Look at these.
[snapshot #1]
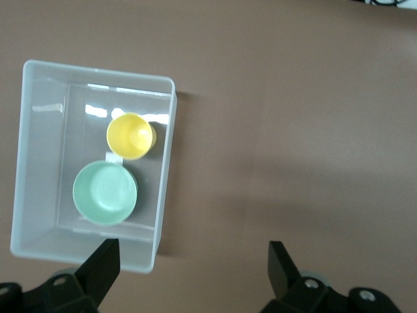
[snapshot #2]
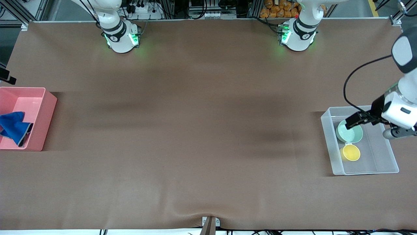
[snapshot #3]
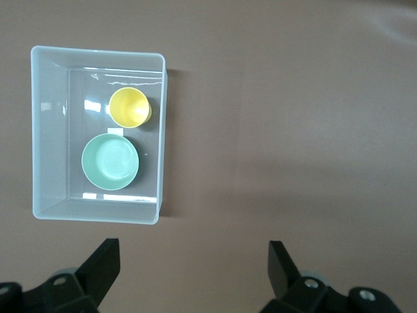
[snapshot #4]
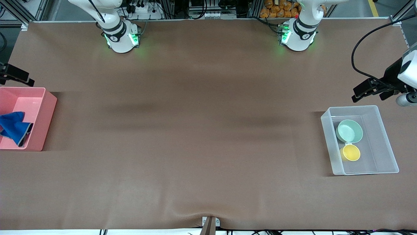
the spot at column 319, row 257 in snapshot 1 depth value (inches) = 20
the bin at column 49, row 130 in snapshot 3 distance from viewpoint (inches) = 20
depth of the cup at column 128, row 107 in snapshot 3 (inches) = 21
